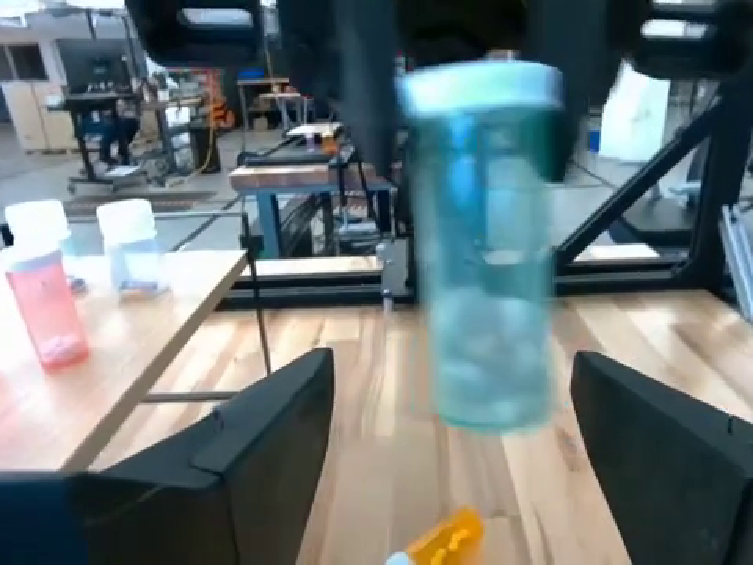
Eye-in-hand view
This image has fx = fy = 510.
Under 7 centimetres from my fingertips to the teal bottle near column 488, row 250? yes
